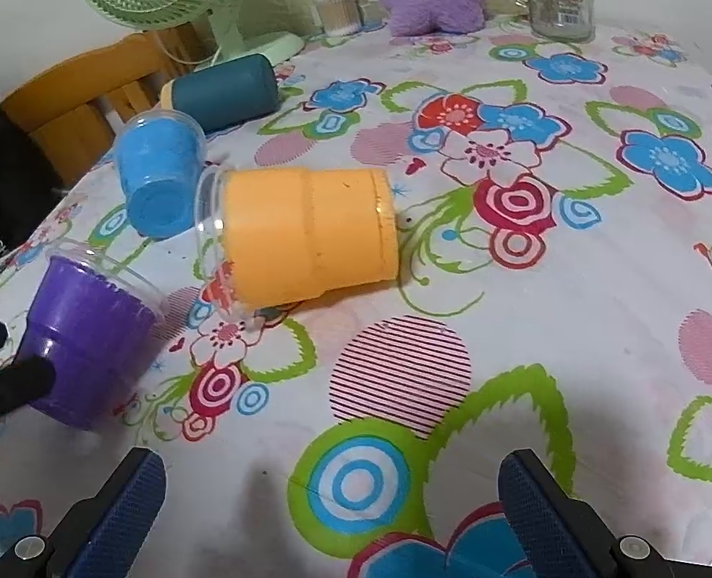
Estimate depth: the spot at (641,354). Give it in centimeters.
Around 15.8 cm.
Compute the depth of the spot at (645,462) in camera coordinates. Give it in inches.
Around 5.1 in.
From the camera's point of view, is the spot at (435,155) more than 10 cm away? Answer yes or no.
Yes.
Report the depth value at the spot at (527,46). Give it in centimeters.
Around 41.3 cm.
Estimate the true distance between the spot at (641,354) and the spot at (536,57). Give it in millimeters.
Around 355 mm.
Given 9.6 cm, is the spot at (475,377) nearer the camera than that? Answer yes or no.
No.
